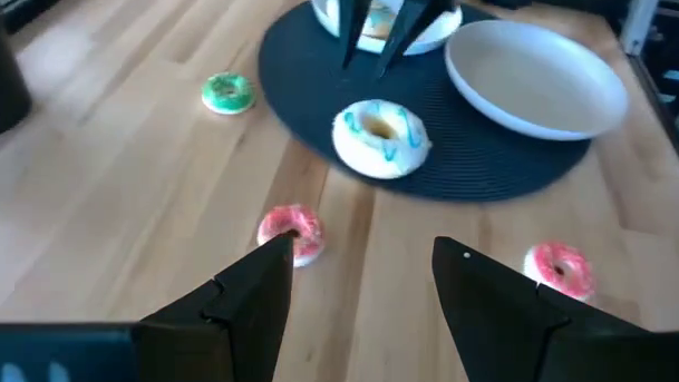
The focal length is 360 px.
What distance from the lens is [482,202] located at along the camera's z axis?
0.320 m

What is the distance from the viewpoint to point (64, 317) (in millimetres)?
225

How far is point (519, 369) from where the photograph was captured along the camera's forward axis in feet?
0.222

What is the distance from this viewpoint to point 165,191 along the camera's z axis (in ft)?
0.949

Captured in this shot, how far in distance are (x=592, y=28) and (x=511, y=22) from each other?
0.658 feet

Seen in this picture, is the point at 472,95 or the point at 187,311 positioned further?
the point at 472,95

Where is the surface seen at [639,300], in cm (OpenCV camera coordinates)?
(23.7, 8.6, 28.3)

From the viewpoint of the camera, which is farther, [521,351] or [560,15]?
[560,15]

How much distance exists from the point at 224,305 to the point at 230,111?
0.310 meters

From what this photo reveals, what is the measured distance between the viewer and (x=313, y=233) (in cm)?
26.4

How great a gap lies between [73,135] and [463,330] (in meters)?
0.354

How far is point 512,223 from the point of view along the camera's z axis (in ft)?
1.024

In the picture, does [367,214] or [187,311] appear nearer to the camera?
[187,311]

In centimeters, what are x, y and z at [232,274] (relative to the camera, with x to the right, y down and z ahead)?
(-2.3, 1.8, 7.7)

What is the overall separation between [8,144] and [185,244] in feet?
0.603

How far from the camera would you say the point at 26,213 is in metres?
0.263

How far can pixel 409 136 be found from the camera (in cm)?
31.3
